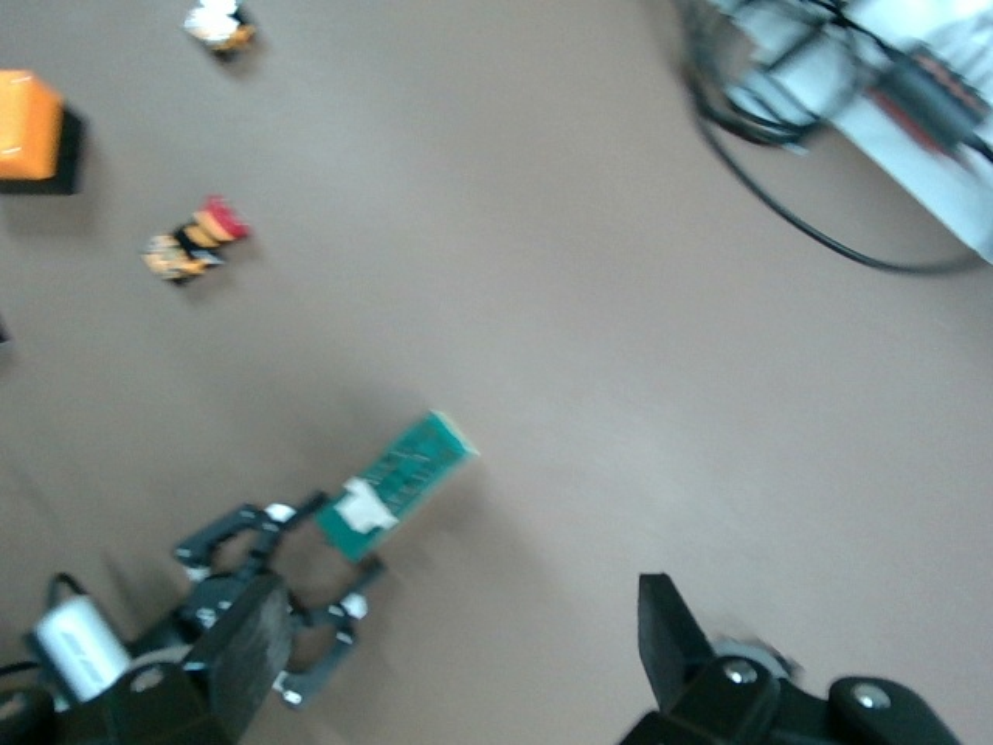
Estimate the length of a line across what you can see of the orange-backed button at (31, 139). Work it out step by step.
True span ≈ 8.2 cm
Edges: (31, 73), (31, 179)
Apparent span = 179 − 73 = 106 px
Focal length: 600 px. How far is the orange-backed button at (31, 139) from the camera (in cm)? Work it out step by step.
Distance = focal length × true span ÷ apparent span = 600 × 8.2 ÷ 106 = 46.4 cm
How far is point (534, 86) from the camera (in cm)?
51.0
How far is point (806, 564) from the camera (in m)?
0.45
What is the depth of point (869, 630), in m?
0.44
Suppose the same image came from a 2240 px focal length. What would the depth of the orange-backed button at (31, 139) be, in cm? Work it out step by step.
Distance = focal length × true span ÷ apparent span = 2240 × 8.2 ÷ 106 = 173.3 cm
